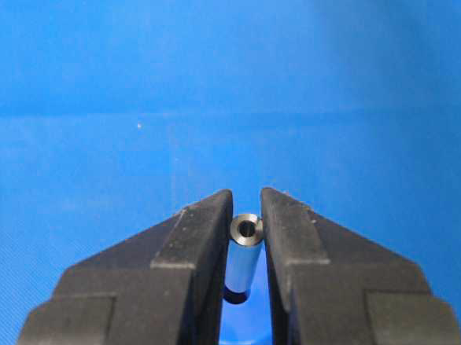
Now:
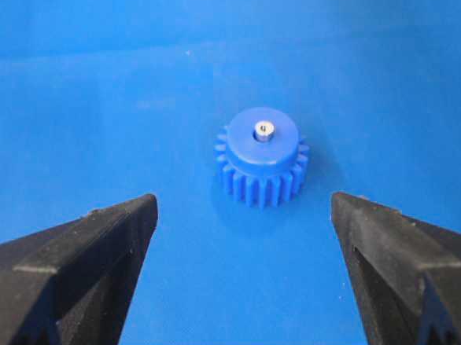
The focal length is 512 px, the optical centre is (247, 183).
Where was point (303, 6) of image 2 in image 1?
[298, 64]
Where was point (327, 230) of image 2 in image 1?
out of view
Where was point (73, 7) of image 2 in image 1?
out of view
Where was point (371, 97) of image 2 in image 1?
[386, 209]
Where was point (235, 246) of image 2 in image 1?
out of view
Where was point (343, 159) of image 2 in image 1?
hidden
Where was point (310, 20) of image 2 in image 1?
[307, 86]
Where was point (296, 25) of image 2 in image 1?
[288, 91]
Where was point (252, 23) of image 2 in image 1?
[230, 85]
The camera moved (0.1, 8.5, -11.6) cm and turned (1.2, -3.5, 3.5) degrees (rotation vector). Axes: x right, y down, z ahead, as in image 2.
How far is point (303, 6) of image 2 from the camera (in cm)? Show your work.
In image 1: (298, 64)
Lens distortion: small
Without the rotation = (298, 64) rotated by (-1.2, 3.5, -3.5) degrees = (322, 71)
Disparity in y = 71 - 6 = 65 px
Pixels from centre = 71 - 183 = -112 px
Depth = (focal length · move down - pixels from centre · move ahead) / disparity = (512 · 8.5 - (-112) · (-11.6)) / 65 = (4352 - 1299.2) / 65 = 3052.8 / 65 = 47.0 cm
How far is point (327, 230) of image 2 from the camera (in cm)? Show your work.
In image 1: out of view, so can't triangulate
Estimated depth ≈ 34.3 cm
